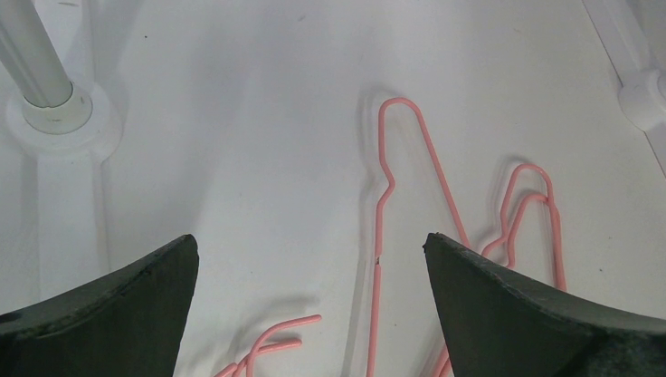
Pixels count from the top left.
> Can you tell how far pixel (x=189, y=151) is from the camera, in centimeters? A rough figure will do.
~27cm.
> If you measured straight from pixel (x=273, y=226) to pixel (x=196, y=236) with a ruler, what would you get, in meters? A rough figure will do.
~0.05m.
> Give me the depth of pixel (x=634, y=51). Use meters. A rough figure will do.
~0.41m.
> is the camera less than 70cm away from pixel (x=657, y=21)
Yes.
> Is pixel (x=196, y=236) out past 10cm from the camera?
Yes.
